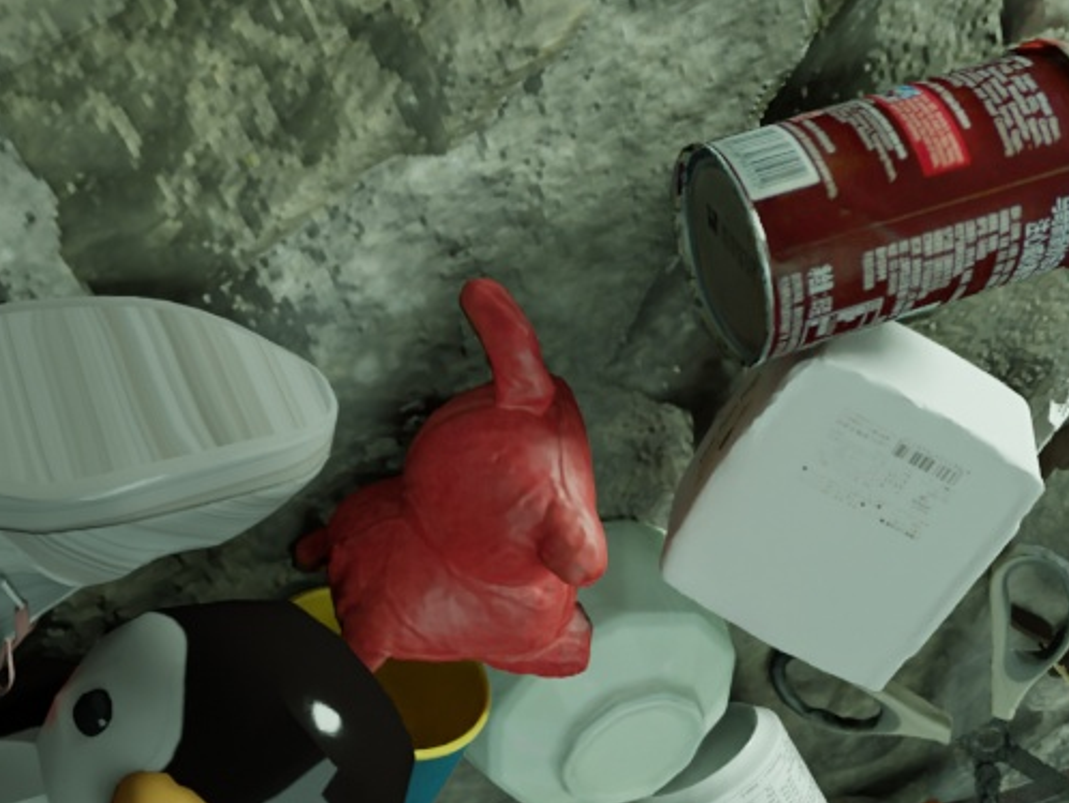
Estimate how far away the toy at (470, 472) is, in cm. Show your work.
Edge pixels: (490, 278), (492, 668)
True span: about 12.0 cm
Apparent span = sqrt((492 - 490)^2 + (668 - 278)^2) = 390 px
Focal length: about 1970 px
Distance = focal length * true span / apparent span = 1970 * 12.0 / 390 = 60.6 cm
